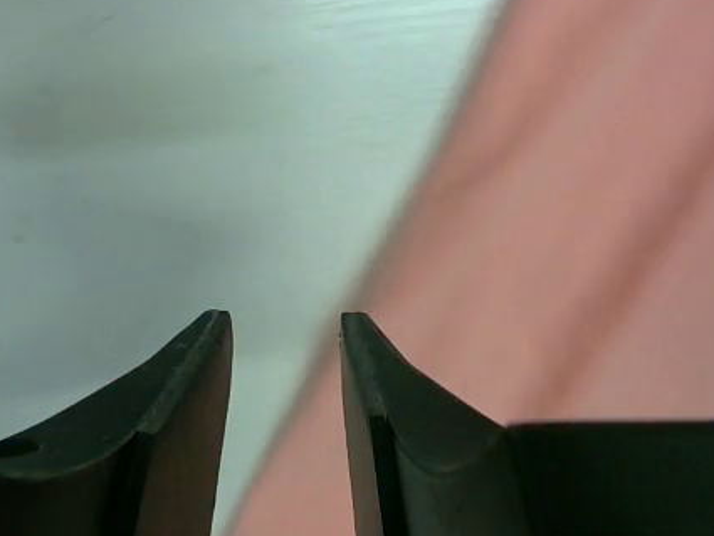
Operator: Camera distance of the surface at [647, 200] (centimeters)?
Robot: approximately 21.2 centimeters
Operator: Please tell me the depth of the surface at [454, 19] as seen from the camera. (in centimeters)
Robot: approximately 19.1 centimeters
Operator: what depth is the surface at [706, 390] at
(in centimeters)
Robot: approximately 26.0 centimeters
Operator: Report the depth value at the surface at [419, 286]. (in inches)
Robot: approximately 8.8 inches
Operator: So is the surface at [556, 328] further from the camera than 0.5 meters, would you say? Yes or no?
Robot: no
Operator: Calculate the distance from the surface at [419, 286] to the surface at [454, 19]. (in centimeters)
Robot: approximately 8.5 centimeters
